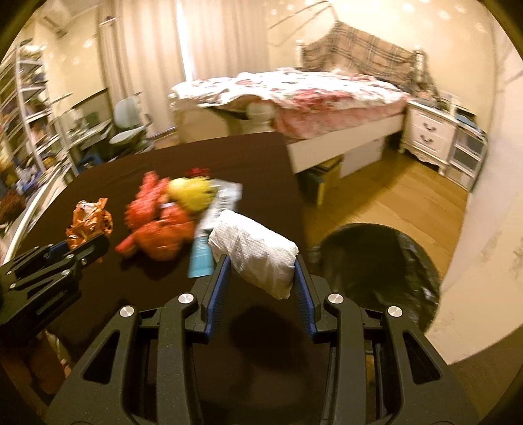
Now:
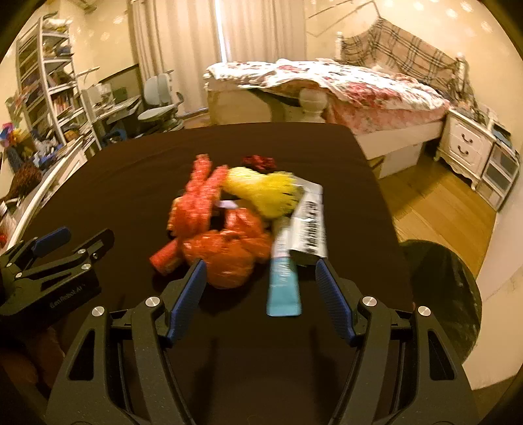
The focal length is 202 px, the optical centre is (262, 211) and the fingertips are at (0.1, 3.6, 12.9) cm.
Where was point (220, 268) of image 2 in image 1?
[155, 245]
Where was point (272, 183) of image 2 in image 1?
[193, 186]
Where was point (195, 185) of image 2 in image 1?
[143, 193]
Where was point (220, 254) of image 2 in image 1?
[155, 235]
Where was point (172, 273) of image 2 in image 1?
[133, 257]
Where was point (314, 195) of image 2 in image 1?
[230, 191]
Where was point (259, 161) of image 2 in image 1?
[196, 172]
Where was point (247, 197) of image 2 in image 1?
[178, 197]
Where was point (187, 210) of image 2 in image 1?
[136, 209]
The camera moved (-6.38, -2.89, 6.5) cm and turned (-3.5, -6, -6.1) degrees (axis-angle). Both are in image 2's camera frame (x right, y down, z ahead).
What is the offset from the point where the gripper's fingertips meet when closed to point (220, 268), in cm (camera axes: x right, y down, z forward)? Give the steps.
Match in image 1: (155, 245)
Lens distortion: large, but it has little effect on this depth
Corrected for the turn = (155, 245) rotated by (3.5, 6, 6.1) degrees = (179, 221)
Parallax in y = 221 - 268 = -47 px
Pixels from centre = 221 - 211 = 10 px
Depth = (focal length × move down - pixels from centre × move ahead) / parallax = (202 × (-2.89) - 10 × 6.5) / (-47) = (-583.78 - 65) / (-47) = -648.78 / (-47) = 13.8 cm
Right of the camera ≈ -3.0 cm
Down from the camera ≈ 4.1 cm
Offset = (right, down, depth) - fingertips = (-3.0, 4.1, 13.8) - (0.1, 3.6, 12.9) = (-3.1, 0.5, 0.9) cm
Between the fingers? maybe
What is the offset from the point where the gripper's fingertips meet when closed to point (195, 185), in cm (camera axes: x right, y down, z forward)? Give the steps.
Match in image 1: (143, 193)
Lens distortion: too large to triangulate
Depth by eye ≈ 17.1 cm
Right of the camera ≈ -5.9 cm
Down from the camera ≈ -2.3 cm
Offset = (right, down, depth) - fingertips = (-5.9, -2.3, 17.1) - (0.1, 3.6, 12.9) = (-6.0, -5.9, 4.2) cm
Between the fingers? no
